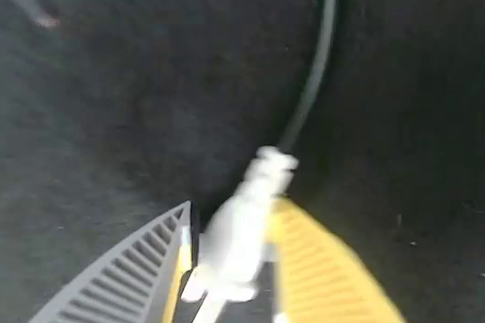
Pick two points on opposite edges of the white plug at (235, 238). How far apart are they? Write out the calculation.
Real span ≈ 1.7 cm
Edges: (207, 228), (264, 249)
Apparent span = √((264 - 207)² + (249 - 228)²) = 61 px
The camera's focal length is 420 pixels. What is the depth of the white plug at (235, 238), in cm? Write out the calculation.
Distance = focal length × real span / apparent span = 420 × 1.7 / 61 = 11.7 cm
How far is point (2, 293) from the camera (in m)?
0.141
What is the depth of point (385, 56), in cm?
10.5
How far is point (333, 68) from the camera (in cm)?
10.7
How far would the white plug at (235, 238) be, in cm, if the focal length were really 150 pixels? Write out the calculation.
Distance = focal length × real span / apparent span = 150 × 1.7 / 61 = 4.2 cm
